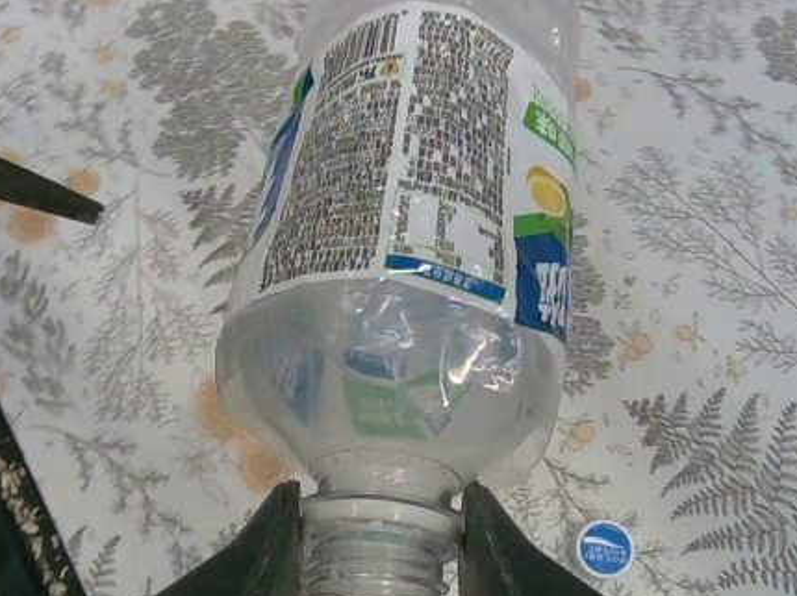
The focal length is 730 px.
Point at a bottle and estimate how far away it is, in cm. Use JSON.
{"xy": [397, 328], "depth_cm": 12.0}
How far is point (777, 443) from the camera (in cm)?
37.8
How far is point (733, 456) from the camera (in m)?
0.378
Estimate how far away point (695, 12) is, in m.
0.446
